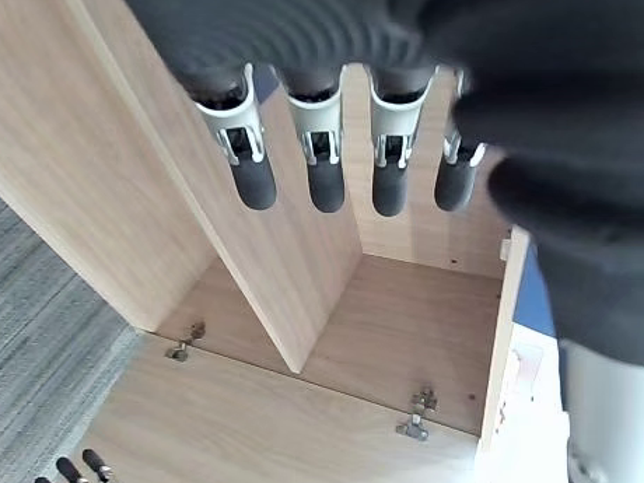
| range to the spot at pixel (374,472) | 70.2 cm |
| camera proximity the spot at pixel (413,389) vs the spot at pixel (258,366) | The spot at pixel (413,389) |
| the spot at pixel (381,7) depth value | 8.5 cm |
